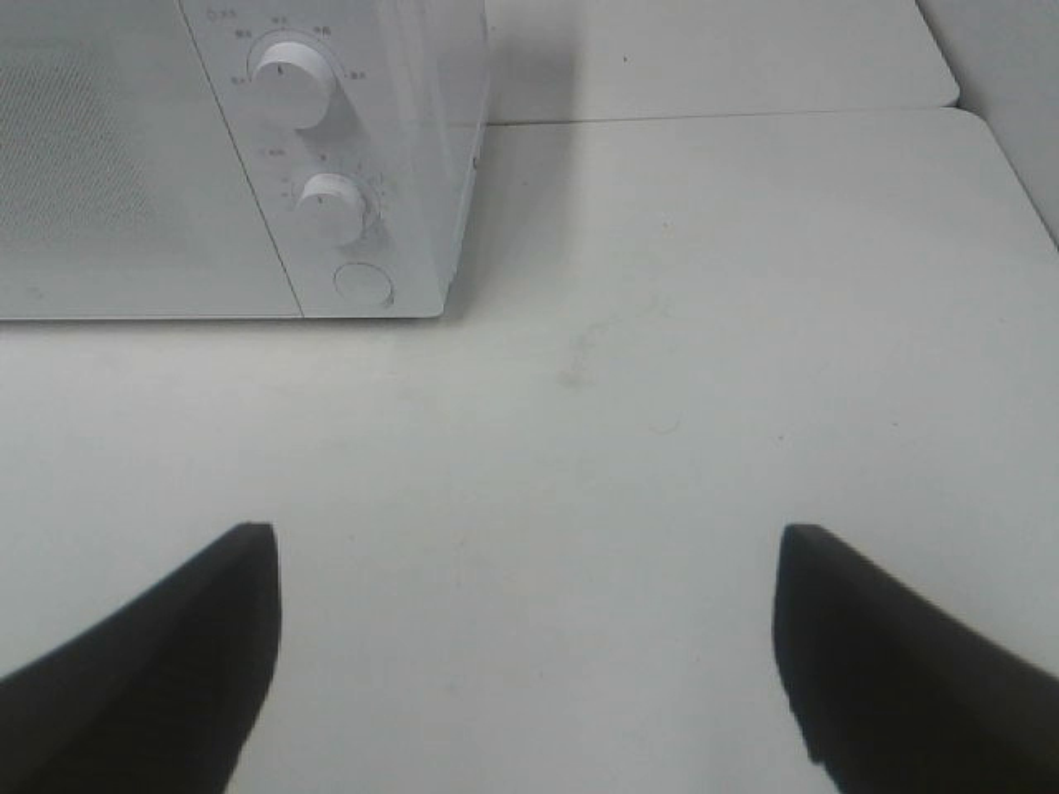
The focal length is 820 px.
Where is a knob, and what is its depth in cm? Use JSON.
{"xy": [295, 83], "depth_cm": 39.4}
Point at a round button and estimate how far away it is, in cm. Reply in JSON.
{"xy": [361, 282], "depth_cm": 51.0}
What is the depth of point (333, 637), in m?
0.405
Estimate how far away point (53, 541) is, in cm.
45.7
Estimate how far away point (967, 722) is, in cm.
7.4
